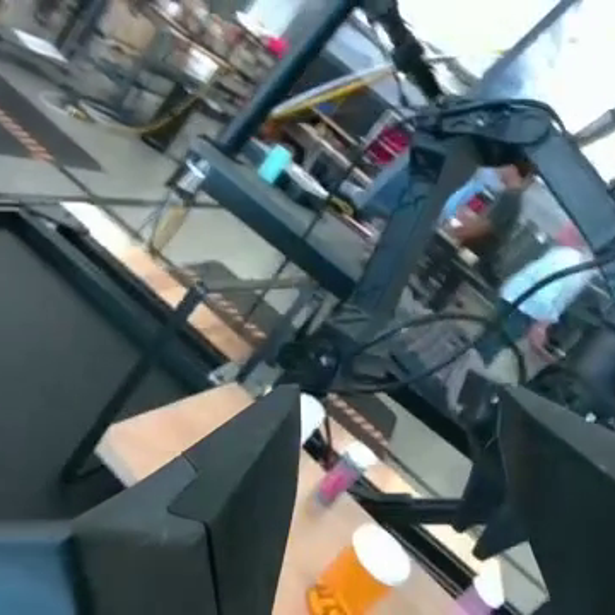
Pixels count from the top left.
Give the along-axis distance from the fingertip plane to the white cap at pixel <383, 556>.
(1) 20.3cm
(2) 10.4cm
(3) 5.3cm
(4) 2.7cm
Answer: 1
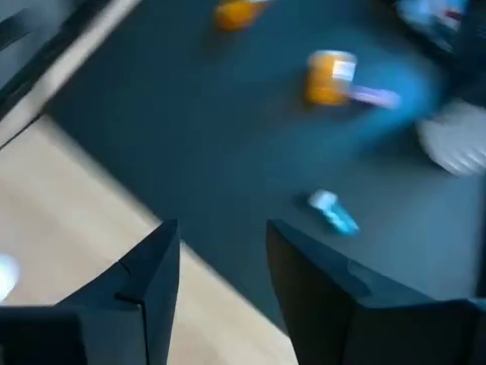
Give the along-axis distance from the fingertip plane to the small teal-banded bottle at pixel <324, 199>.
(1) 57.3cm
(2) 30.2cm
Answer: 2
